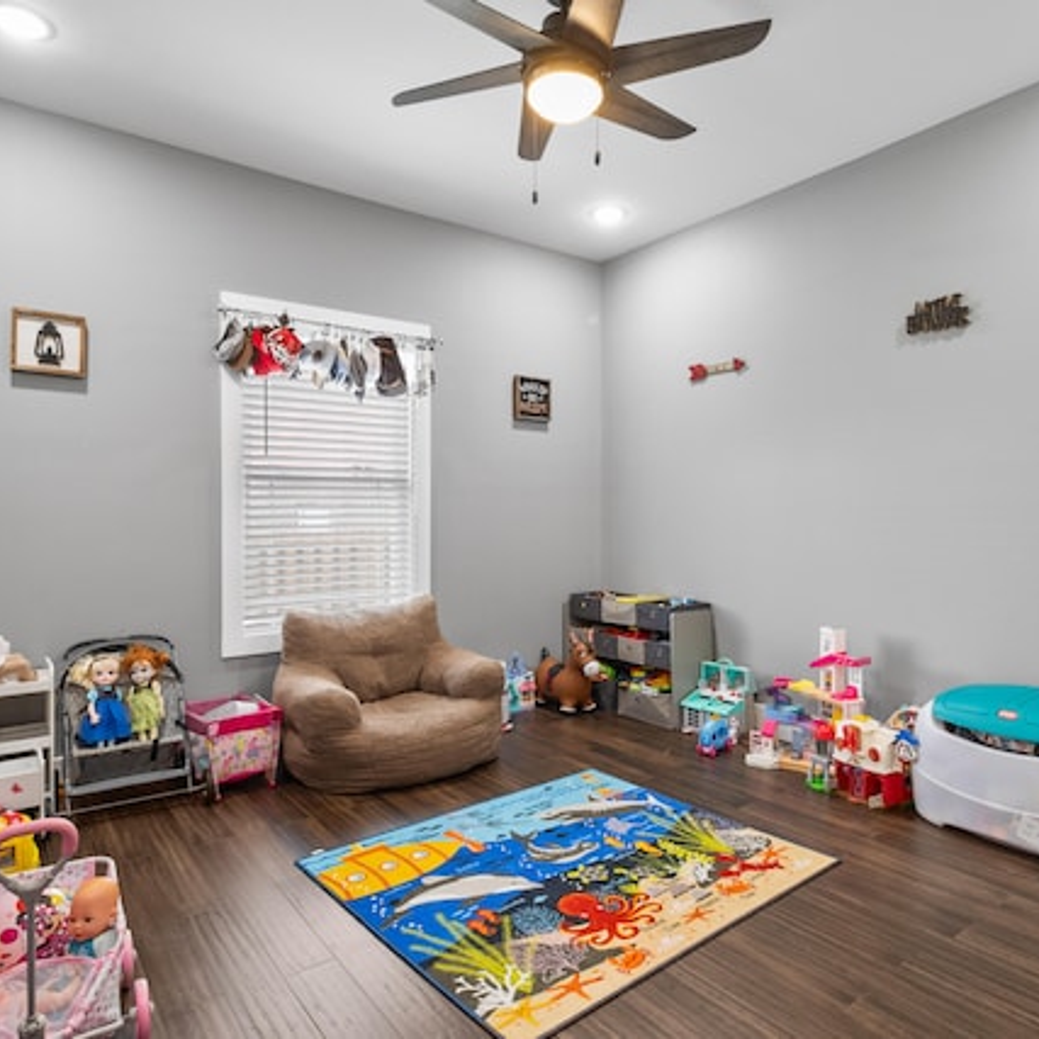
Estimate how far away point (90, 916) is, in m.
1.787
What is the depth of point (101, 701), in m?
3.139
